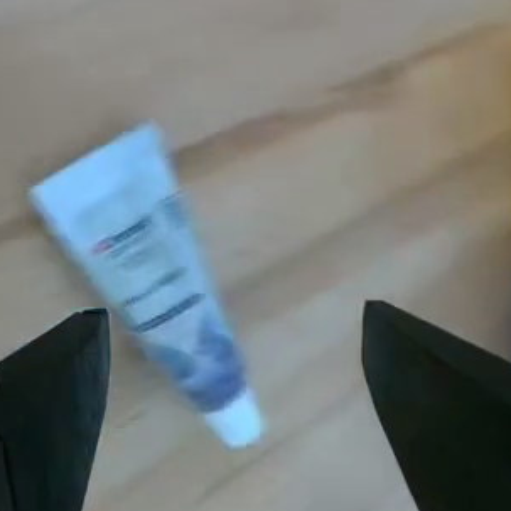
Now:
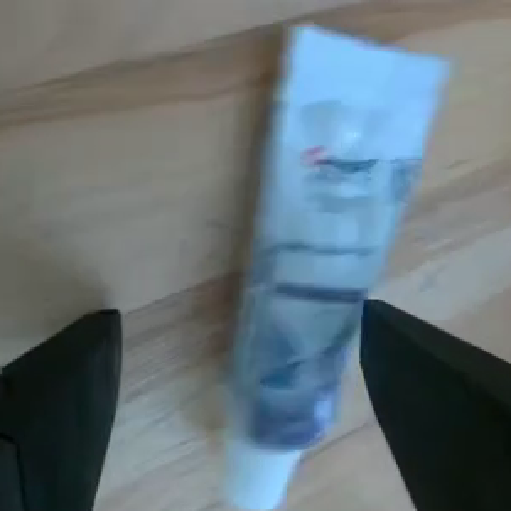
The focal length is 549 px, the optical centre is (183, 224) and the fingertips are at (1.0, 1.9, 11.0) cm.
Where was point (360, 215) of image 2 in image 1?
[158, 255]
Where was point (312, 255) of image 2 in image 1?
[146, 297]
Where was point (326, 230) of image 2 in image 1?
[143, 277]
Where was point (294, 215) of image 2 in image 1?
[118, 281]
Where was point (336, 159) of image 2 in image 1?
[117, 236]
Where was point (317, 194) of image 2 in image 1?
[123, 261]
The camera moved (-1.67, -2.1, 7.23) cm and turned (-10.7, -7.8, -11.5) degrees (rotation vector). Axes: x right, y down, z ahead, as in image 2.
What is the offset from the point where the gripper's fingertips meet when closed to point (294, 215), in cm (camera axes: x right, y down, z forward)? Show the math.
Same point in image 1: (118, 281)
Lens distortion: small
Without the rotation = (118, 281) rotated by (10.7, 7.8, 11.5) degrees = (193, 172)
Disparity in x = 193 − 294 = -101 px
Pixels from centre = 193 − 183 = 10 px
Depth = (focal length × move right − pixels from centre × move ahead) ÷ disparity = (549 × (-1.67) − 10 × 7.23) ÷ (-101) = (-916.83 − 72.3) ÷ (-101) = -989.13 ÷ (-101) = 9.8 cm
Right of the camera = (x − centre x) × depth ÷ focal length = (294 − 183) × 9.8 ÷ 549 = 2.0 cm
Down from the camera = (y − centre y) × depth ÷ focal length = (215 − 224) × 9.8 ÷ 549 = -0.2 cm
From the fingertips = (right, down, depth) − fingertips = (2.0, -0.2, 9.8) − (1.0, 1.9, 11.0) = (1.0, -2.1, -1.2) cm
Between the fingers? no
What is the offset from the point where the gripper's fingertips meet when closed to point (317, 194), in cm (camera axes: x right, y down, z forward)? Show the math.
Same point in image 1: (123, 261)
Lens distortion: small
Without the rotation = (123, 261) rotated by (10.7, 7.8, 11.5) degrees = (202, 153)
Disparity in x = 202 − 317 = -115 px
Pixels from centre = 202 − 183 = 19 px
Depth = (focal length × move right − pixels from centre × move ahead) ÷ disparity = (549 × (-1.67) − 19 × 7.23) ÷ (-115) = (-916.83 − 137.37) ÷ (-115) = -1054.2 ÷ (-115) = 9.2 cm
Right of the camera = (x − centre x) × depth ÷ focal length = (317 − 183) × 9.2 ÷ 549 = 2.2 cm
Down from the camera = (y − centre y) × depth ÷ focal length = (194 − 224) × 9.2 ÷ 549 = -0.5 cm
From the fingertips = (right, down, depth) − fingertips = (2.2, -0.5, 9.2) − (1.0, 1.9, 11.0) = (1.2, -2.4, -1.8) cm
Between the fingers? no
